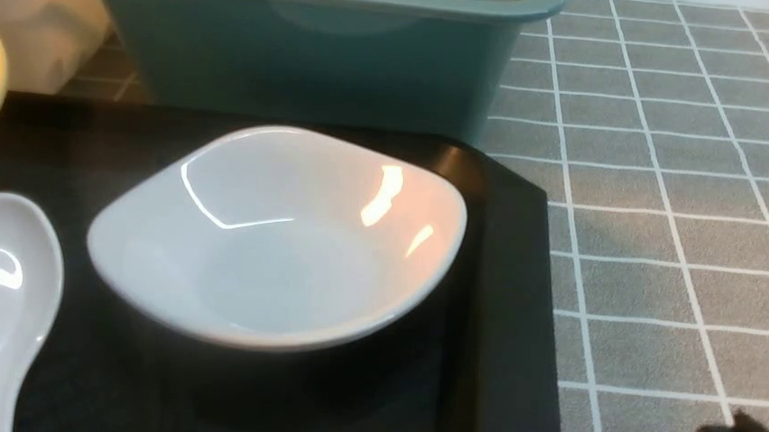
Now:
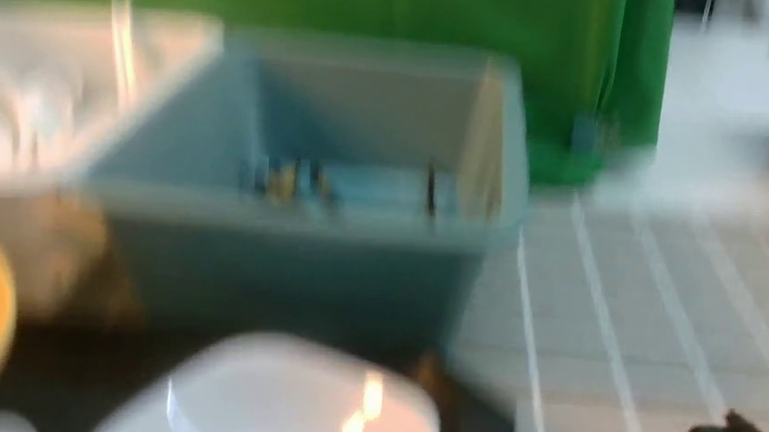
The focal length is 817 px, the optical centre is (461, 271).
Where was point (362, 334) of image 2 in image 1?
[382, 113]
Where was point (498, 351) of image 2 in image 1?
[526, 145]
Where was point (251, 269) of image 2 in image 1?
[260, 36]
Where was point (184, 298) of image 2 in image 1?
[192, 74]
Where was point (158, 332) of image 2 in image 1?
[168, 114]
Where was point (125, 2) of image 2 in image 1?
out of view
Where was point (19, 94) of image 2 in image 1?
out of view
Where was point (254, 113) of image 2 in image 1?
out of view
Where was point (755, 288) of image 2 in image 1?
out of view
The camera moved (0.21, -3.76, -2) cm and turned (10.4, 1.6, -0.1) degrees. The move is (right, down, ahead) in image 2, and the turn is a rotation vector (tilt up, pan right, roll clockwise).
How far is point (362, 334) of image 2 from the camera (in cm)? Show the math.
Same point in image 1: (382, 113)
Lens distortion: small
With the camera's turn undone = (382, 113) rotated by (-10.4, -1.6, 0.1) degrees = (361, 263)
Disparity in y = 263 − 334 = -71 px
Pixels from centre = 263 − 271 = -8 px
Depth = (focal length × move down − pixels from centre × move ahead) ÷ disparity = (817 × (-3.76) − (-8) × (-2)) ÷ (-71) = (-3071.92 − 16) ÷ (-71) = -3087.92 ÷ (-71) = 43.5 cm
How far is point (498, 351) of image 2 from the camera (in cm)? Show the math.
Same point in image 1: (526, 145)
Lens distortion: small
With the camera's turn undone = (526, 145) rotated by (-10.4, -1.6, 0.1) degrees = (503, 294)
Disparity in y = 294 − 351 = -57 px
Pixels from centre = 294 − 271 = 23 px
Depth = (focal length × move down − pixels from centre × move ahead) ÷ disparity = (817 × (-3.76) − 23 × (-2)) ÷ (-57) = (-3071.92 − (-46)) ÷ (-57) = -3025.92 ÷ (-57) = 53.1 cm
